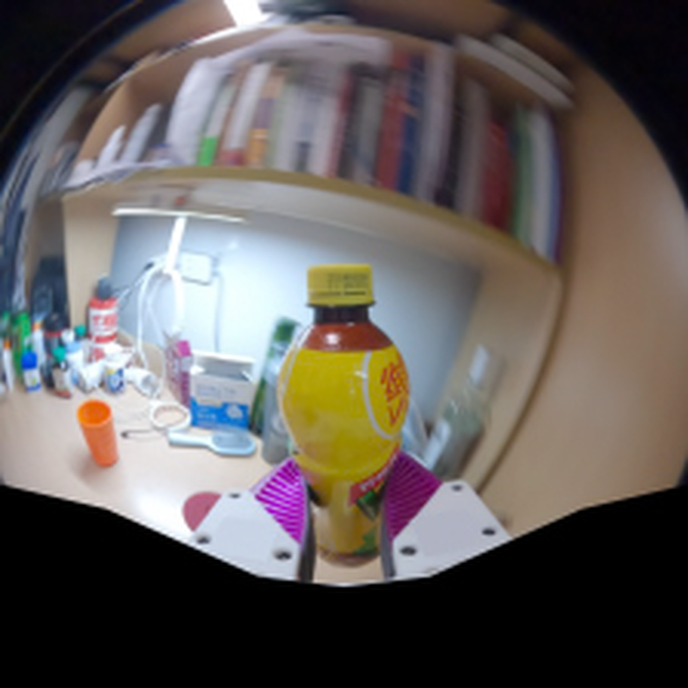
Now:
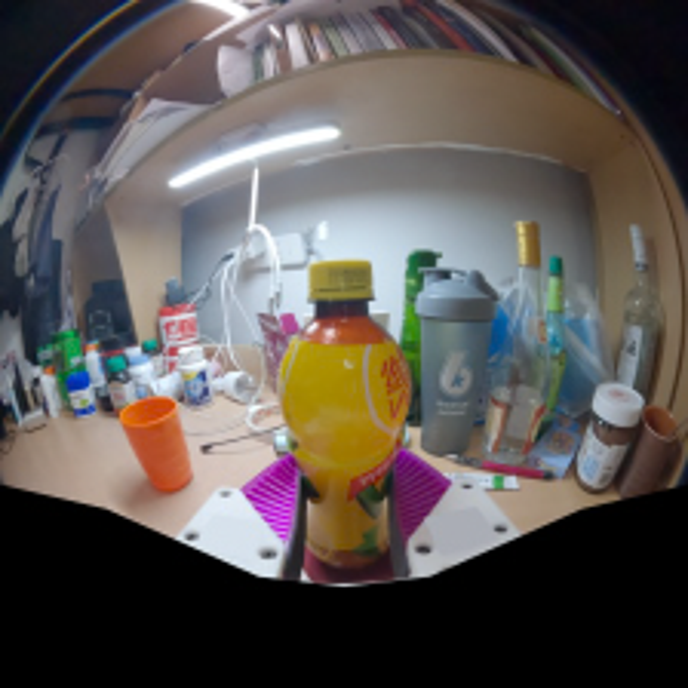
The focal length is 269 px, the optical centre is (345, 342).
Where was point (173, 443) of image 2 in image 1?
[110, 437]
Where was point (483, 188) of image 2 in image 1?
[375, 257]
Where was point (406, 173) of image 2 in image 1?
[313, 227]
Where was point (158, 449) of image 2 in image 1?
[102, 441]
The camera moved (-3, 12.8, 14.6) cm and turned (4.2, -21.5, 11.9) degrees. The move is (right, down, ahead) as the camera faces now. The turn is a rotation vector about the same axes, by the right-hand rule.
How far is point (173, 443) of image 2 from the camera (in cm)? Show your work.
In image 1: (110, 437)
Lens distortion: too large to triangulate
Depth ≈ 22.0 cm
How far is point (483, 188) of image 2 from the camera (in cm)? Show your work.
In image 1: (375, 257)
Lens distortion: too large to triangulate
Depth ≈ 44.5 cm
